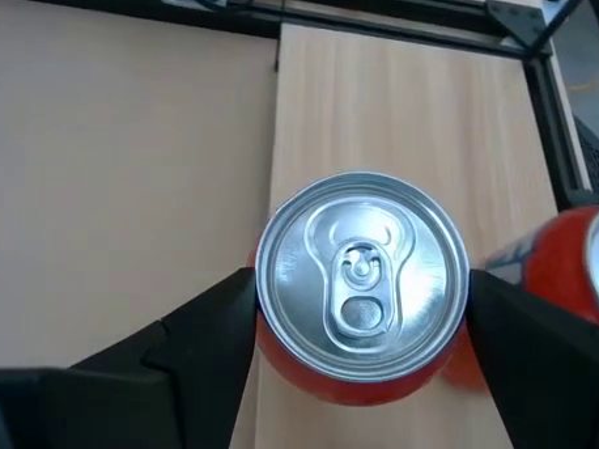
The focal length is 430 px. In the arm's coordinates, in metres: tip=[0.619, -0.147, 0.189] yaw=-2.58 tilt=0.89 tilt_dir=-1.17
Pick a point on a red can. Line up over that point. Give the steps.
Red can: pixel (360, 292)
Spot straight below the gripper: (365, 288)
Gap right in the image ≈ -0.003 m
Gap up in the image ≈ -0.004 m
Image right, in the arm's axes = (cos(yaw), sin(yaw)) = (cos(-2.58), sin(-2.58)) = (-0.846, -0.533)
Image up, in the arm's axes = (-sin(yaw), cos(yaw)) = (0.533, -0.846)
Move = gap right × image right + gap up × image up = -0.003 × (-0.846, -0.533) + (-0.004) × (0.533, -0.846) = (0.000, 0.005) m
Target = tip + move = (0.619, -0.147) + (0.000, 0.005) = (0.619, -0.142) m
Length of the move = √(0.000² + 0.005²) = 0.005 m
Lined up to begin with (within 0.02 m)? 0.005 < 0.02, so yes
